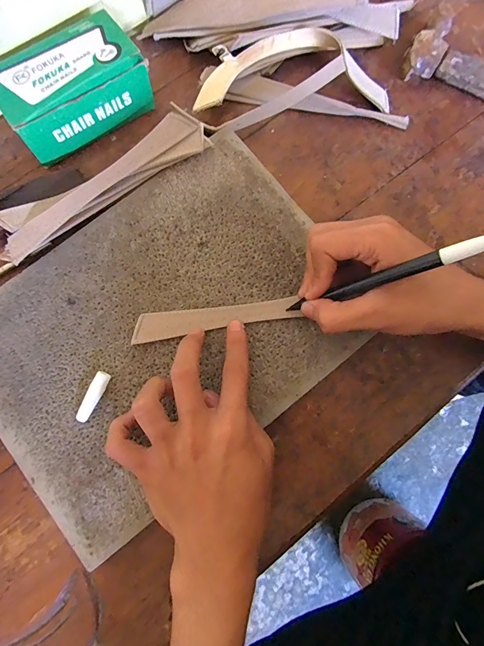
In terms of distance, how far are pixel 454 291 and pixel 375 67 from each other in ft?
0.87

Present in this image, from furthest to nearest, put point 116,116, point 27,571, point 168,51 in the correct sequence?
point 168,51 → point 116,116 → point 27,571

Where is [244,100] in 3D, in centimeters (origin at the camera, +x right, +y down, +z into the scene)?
(0.2, -21.2, 32.9)

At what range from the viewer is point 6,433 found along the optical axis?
25.8 centimetres

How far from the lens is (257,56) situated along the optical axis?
322mm

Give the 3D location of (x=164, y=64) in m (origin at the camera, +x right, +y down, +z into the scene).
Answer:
(-0.077, -0.256, 0.338)

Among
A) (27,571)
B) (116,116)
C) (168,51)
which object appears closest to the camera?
(27,571)

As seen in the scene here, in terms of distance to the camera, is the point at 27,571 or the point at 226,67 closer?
the point at 27,571

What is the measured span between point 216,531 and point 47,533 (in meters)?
0.14

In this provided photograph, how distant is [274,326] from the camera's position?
0.927 ft

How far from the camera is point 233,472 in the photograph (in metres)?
0.22

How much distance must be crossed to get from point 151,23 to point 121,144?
5.32 inches

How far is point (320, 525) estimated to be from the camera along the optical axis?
64.9 cm

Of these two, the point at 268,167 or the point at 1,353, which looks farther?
the point at 268,167

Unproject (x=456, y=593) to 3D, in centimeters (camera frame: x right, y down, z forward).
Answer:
(21.1, 26.5, 36.8)

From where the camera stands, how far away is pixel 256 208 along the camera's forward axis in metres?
0.30

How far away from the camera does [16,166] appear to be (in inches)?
12.36

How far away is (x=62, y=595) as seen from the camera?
0.26 metres

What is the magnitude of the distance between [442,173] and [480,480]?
0.33m

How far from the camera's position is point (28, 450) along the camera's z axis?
25.7 cm

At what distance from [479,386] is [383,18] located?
17.94 inches

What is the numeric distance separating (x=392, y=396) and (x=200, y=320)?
167 mm
